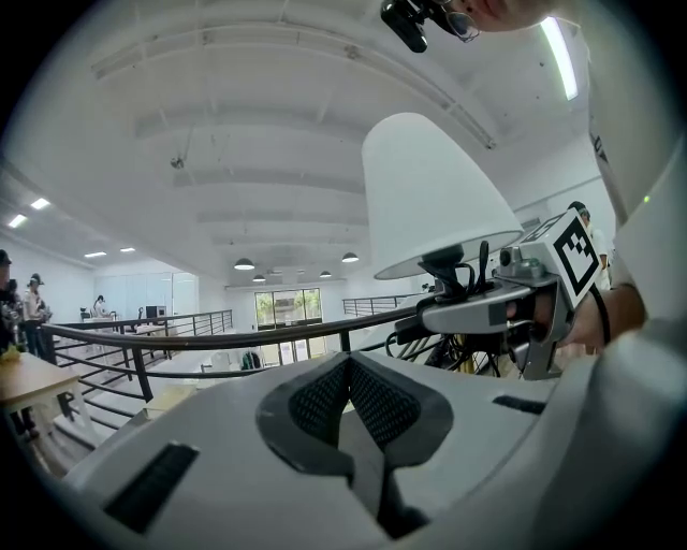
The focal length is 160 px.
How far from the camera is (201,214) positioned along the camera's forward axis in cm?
362.3

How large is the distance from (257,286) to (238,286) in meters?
0.893

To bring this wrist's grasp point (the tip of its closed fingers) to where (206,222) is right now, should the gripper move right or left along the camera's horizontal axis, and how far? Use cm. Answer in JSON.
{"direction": "left", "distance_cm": 421.3}

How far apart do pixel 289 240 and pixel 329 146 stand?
392.5cm

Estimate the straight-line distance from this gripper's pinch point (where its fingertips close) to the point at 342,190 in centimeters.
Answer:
433.1

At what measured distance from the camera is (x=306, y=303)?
25.574 feet

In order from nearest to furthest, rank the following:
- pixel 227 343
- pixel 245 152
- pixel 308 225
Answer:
1. pixel 227 343
2. pixel 245 152
3. pixel 308 225

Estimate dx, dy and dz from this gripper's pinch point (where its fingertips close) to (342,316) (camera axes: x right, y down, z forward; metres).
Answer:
(-0.088, 2.033, 7.714)

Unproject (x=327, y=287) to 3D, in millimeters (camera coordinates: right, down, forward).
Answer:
(-812, 648, 7835)

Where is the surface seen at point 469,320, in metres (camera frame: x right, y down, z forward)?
(0.108, 0.040, 0.117)

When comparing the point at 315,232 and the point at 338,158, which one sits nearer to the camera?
the point at 338,158

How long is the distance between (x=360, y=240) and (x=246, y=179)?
5.054 metres

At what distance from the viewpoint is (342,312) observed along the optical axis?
7.852 metres

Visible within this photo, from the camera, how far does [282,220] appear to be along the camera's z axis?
479.6 cm

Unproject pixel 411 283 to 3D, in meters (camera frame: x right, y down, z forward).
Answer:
(2.213, 0.296, 5.111)

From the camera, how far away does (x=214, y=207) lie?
11.710 feet

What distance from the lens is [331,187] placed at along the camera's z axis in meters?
3.716

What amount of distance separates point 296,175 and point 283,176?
0.293 meters

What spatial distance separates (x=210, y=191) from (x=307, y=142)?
2.640 metres

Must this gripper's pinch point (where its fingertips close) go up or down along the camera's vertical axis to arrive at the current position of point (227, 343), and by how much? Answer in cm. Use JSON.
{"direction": "down", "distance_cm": 35.7}

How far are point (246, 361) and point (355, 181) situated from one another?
916.7cm

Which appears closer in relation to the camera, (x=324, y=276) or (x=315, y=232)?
(x=315, y=232)

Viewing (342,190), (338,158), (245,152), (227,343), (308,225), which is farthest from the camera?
(308,225)

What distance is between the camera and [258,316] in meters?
7.344

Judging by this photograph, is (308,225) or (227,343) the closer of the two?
(227,343)

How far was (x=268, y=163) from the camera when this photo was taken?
9.010 ft

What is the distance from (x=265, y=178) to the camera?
312.1 centimetres
